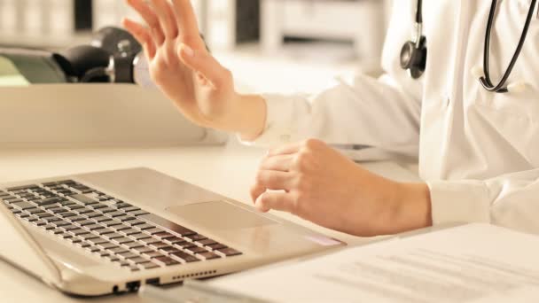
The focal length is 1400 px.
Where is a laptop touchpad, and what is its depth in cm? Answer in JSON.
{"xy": [219, 215], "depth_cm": 135.1}
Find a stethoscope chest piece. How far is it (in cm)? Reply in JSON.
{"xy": [414, 58], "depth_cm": 174.2}
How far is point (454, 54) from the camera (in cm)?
164.3
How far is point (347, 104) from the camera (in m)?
1.833
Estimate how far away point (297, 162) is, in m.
1.370
